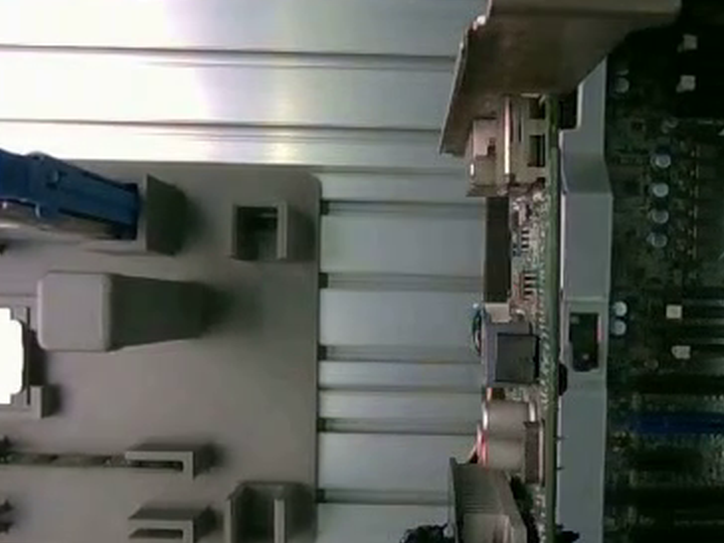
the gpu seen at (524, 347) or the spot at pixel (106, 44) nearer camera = The gpu seen at (524, 347).
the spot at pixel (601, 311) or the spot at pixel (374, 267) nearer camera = The spot at pixel (601, 311).
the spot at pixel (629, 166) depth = 16 inches.
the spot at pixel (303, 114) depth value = 17 inches.
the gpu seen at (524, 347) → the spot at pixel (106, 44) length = 15 inches.
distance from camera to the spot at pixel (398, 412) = 17 inches.
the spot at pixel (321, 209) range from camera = 17 inches.
